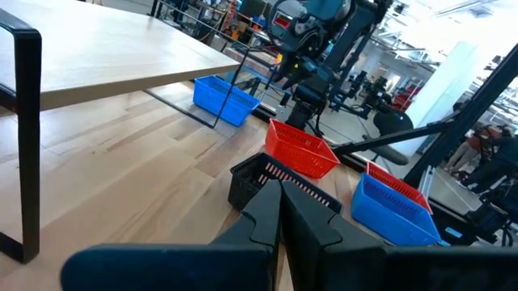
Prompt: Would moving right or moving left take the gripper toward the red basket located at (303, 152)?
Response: right

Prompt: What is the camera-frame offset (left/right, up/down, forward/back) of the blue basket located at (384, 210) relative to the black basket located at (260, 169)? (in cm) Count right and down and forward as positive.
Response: [+22.3, +7.7, +2.9]

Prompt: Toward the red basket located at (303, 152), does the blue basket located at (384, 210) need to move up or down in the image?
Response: up

